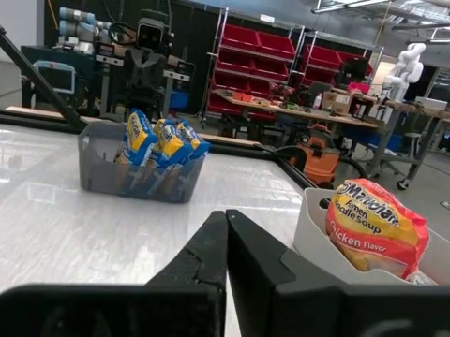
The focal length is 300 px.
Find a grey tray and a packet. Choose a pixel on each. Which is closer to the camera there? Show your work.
Grey tray: pixel (108, 177), depth ≈ 44.8 cm
Packet: pixel (376, 230), depth ≈ 30.5 cm
Comparison: 30.5 < 44.8
Answer: packet
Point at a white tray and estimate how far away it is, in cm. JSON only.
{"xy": [447, 265], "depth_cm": 35.3}
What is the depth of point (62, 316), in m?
0.035
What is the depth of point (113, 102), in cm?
283.1
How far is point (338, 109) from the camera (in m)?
3.455
